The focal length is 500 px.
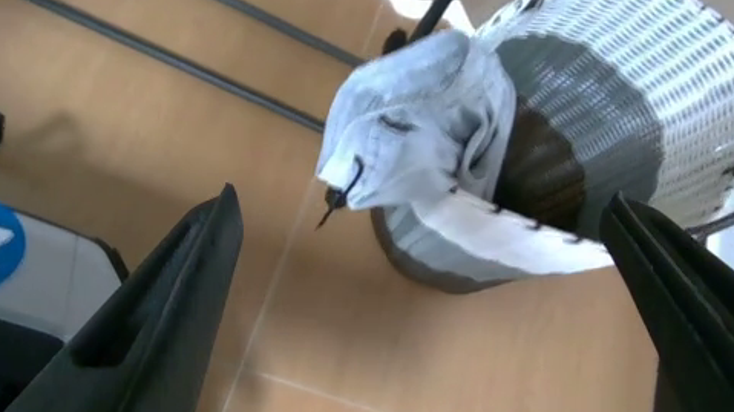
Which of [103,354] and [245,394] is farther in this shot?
[245,394]

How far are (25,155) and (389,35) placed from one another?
610 millimetres

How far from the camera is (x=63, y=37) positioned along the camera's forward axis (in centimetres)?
74.6

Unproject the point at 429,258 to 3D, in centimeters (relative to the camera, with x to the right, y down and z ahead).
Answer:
(8.7, 7.2, 68.3)

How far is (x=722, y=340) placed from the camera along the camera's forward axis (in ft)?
0.350

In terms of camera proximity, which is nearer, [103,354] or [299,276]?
[103,354]

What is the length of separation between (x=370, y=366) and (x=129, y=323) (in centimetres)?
71.6

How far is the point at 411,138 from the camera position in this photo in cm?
44.1

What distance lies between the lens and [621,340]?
3.108ft

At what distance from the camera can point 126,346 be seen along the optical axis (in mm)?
114

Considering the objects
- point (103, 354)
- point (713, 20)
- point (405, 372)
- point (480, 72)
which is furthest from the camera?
point (405, 372)

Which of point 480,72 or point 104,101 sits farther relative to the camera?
point 104,101

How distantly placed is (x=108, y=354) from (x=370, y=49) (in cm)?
85.3

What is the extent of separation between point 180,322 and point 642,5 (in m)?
0.691

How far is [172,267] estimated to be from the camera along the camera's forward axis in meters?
0.134

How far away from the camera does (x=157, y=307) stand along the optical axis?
0.121m

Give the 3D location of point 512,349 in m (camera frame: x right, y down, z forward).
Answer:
(0.263, 0.260, 0.873)

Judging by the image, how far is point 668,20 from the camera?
2.015ft

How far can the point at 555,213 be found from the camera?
2.927 feet

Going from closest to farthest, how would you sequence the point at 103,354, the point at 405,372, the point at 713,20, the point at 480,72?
1. the point at 103,354
2. the point at 480,72
3. the point at 713,20
4. the point at 405,372

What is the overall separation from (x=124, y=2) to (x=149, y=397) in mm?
828

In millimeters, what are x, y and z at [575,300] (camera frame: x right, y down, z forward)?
(403, 184, 934)

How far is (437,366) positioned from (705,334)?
75.4 centimetres
